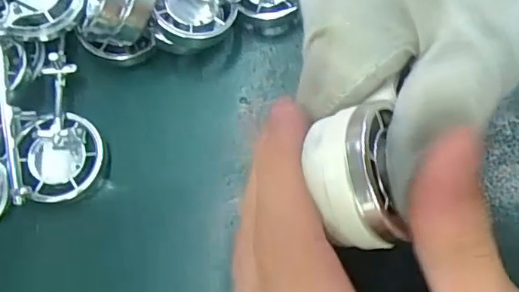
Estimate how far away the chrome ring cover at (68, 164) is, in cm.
23.0
